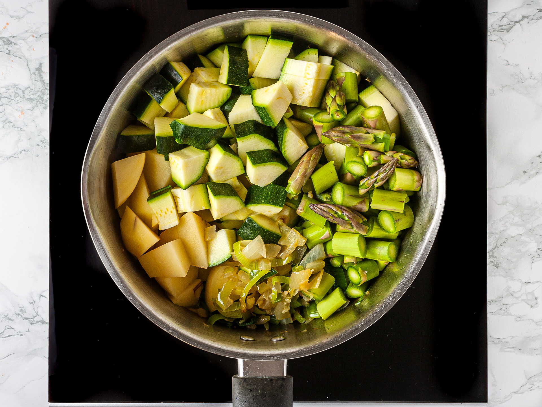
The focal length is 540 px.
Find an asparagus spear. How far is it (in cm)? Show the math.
Location: (341, 216)
Endpoints: (309, 203), (367, 227)
Span in pixels = sqrt((367 - 309)^2 + (227 - 203)^2) = 63 px
Actual span: about 4.1 cm
Distance from the camera = focal length * actual span / span in pixels = 540 * 4.1 / 63 = 35.1 cm
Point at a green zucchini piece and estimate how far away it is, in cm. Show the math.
Location: (198, 131)
Endpoints: (171, 129), (223, 133)
Span in pixels = sqrt((223 - 171)^2 + (133 - 129)^2) = 52 px
Actual span: about 3.3 cm
Distance from the camera = focal length * actual span / span in pixels = 540 * 3.3 / 52 = 34.3 cm
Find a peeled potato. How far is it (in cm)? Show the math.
Location: (126, 177)
Endpoints: (115, 208), (137, 154)
Span in pixels = sqrt((137 - 115)^2 + (208 - 154)^2) = 58 px
Actual span: about 3.8 cm
Distance from the camera = focal length * actual span / span in pixels = 540 * 3.8 / 58 = 35.4 cm
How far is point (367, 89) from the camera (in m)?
0.360
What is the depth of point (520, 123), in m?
0.428
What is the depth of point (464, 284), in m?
0.407
